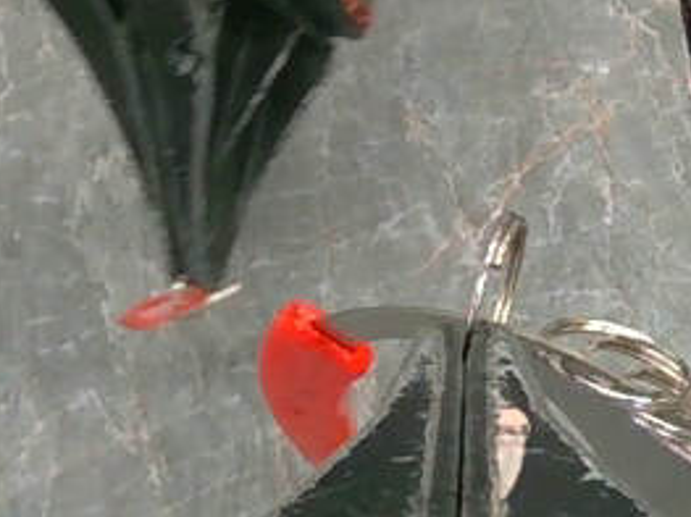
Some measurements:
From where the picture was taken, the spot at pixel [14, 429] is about 18.4 inches away.
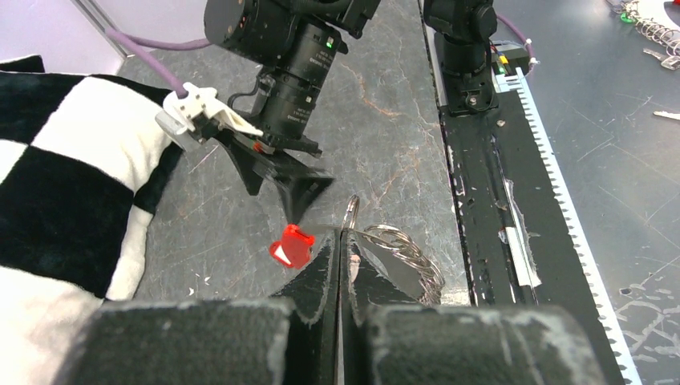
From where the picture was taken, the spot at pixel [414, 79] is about 22.5 inches away.
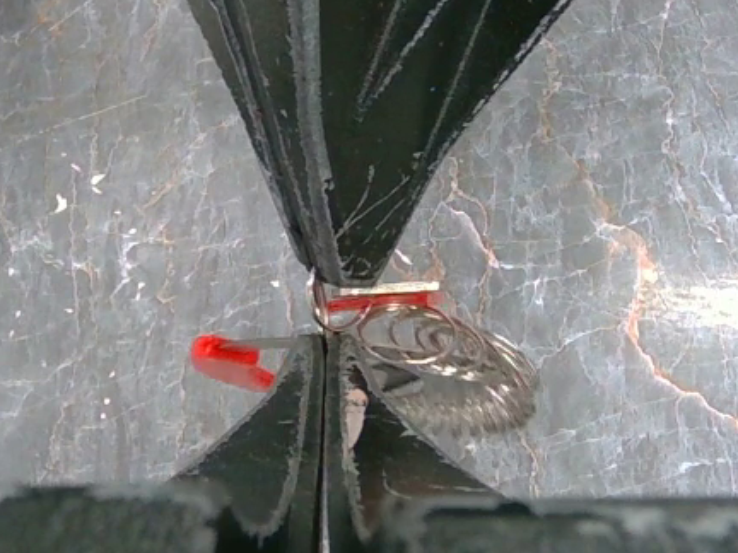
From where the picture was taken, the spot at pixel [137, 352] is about 14.5 inches away.
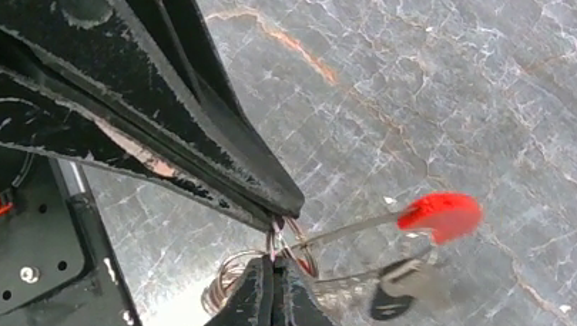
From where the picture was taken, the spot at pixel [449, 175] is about 13.5 inches away.
